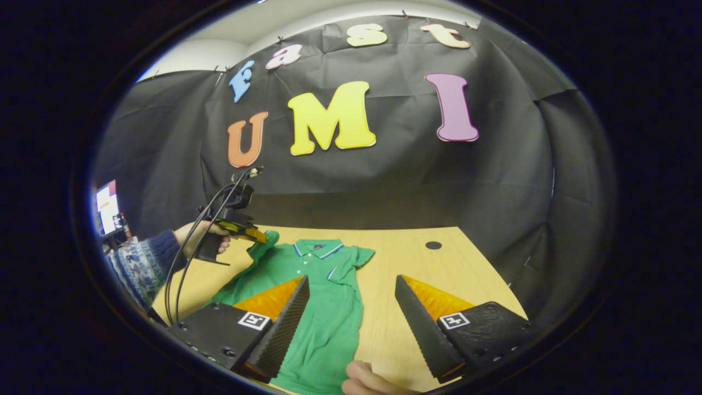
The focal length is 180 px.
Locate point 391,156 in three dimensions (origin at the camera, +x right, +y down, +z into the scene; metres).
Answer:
(0.133, -0.174, 0.560)

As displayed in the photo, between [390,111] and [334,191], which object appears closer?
[390,111]

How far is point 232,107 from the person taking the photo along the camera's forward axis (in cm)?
65.8

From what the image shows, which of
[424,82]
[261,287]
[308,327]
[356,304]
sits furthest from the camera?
[424,82]

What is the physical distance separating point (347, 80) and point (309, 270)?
0.757m

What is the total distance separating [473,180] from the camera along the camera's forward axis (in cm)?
51.2

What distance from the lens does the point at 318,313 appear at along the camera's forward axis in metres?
0.276

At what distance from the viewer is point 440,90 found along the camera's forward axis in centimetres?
44.1

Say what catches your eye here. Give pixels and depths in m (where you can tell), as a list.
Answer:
- monitor (107, 206)
- shirt (329, 307): 0.293 m

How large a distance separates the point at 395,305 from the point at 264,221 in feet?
2.310

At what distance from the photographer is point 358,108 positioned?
548 mm

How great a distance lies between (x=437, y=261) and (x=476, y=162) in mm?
400

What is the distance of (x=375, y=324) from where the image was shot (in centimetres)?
24.6

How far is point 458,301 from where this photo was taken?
0.272 ft

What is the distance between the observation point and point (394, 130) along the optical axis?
0.537 m

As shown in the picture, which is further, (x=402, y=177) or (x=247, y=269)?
(x=402, y=177)

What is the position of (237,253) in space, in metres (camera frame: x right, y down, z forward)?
(-0.408, 0.206, 0.506)

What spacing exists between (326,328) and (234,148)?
902mm
